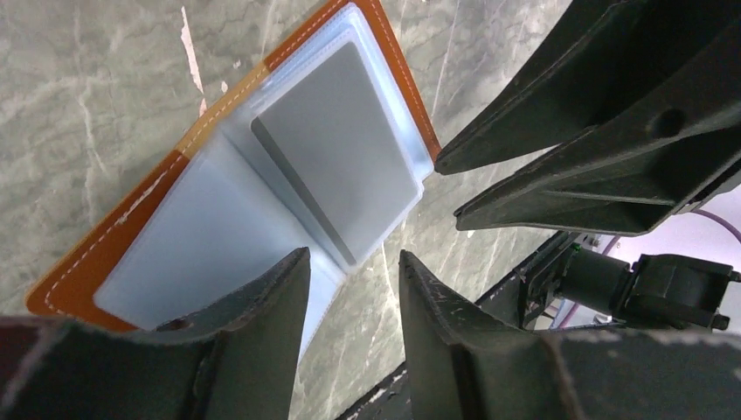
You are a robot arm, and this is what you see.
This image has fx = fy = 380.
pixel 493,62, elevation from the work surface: 0.0 centimetres
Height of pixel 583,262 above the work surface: 3.0 centimetres
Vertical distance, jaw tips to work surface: 3.3 centimetres
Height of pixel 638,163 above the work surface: 10.3 centimetres
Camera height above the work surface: 13.3 centimetres
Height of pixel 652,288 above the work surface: 9.8 centimetres
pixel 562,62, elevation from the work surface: 7.2 centimetres
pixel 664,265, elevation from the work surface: 9.9 centimetres
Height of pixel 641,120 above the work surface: 10.5 centimetres
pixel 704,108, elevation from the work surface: 11.9 centimetres
